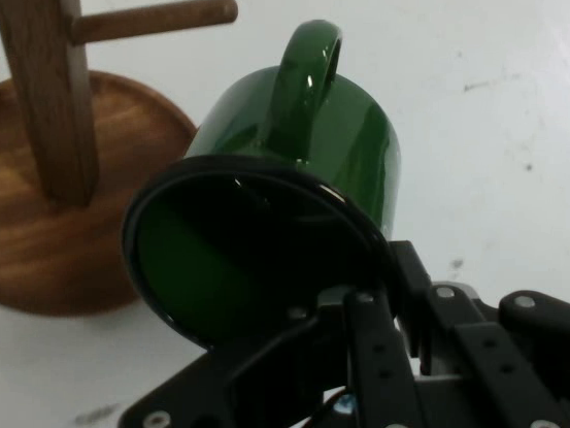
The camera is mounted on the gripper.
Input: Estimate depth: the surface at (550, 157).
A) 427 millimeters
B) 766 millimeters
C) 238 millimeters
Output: A) 427 millimeters
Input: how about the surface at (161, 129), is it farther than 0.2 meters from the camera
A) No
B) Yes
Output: B) Yes
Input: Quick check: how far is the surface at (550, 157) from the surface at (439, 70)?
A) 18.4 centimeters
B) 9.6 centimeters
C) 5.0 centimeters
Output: B) 9.6 centimeters
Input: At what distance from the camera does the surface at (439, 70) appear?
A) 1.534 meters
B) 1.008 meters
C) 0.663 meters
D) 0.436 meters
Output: D) 0.436 meters
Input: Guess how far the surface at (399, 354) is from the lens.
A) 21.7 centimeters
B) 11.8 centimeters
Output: B) 11.8 centimeters
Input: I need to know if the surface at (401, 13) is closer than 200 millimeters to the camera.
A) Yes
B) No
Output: B) No
